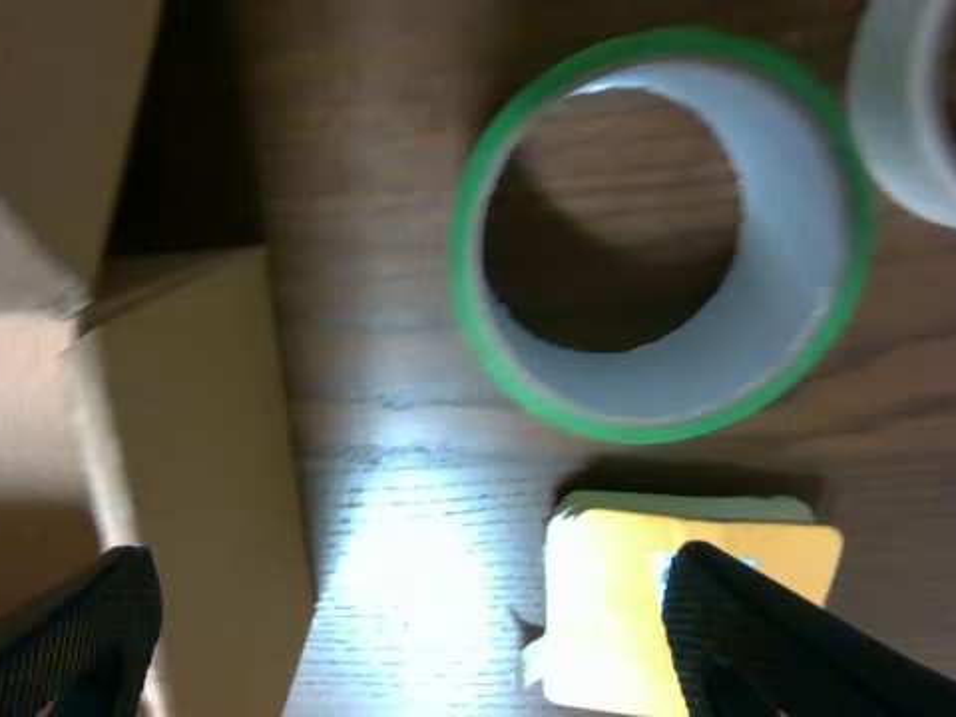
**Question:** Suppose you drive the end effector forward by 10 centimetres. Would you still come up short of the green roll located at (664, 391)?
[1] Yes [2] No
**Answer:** 2

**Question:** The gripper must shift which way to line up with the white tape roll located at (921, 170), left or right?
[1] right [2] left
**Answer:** 1

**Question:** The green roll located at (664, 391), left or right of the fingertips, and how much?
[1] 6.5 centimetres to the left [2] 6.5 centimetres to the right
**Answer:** 2

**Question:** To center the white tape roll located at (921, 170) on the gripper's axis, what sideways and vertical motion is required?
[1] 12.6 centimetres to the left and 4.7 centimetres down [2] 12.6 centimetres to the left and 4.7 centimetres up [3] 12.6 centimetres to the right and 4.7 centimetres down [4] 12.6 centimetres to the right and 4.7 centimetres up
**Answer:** 4

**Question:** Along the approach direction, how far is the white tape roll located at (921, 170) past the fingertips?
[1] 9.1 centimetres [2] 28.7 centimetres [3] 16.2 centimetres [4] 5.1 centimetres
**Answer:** 1

